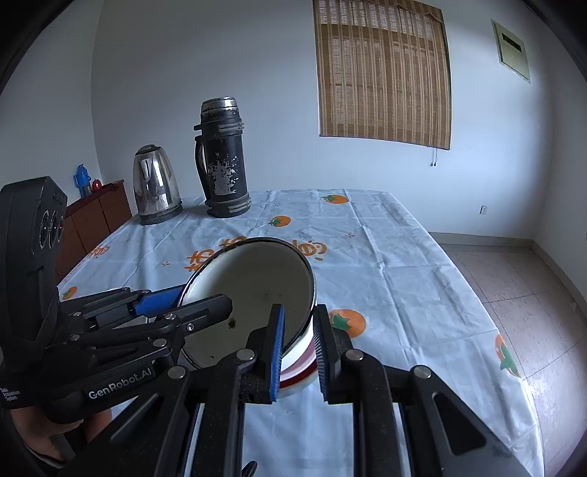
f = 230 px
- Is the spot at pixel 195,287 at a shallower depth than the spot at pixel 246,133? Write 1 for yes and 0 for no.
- 1
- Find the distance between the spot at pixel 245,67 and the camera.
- 1310 millimeters or so.
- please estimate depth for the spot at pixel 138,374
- About 66 millimeters from the camera.
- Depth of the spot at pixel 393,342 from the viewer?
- Roughly 252 millimeters from the viewpoint.
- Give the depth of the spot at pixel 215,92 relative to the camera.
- Estimated at 1432 millimeters.
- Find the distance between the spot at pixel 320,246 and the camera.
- Roughly 453 millimeters.
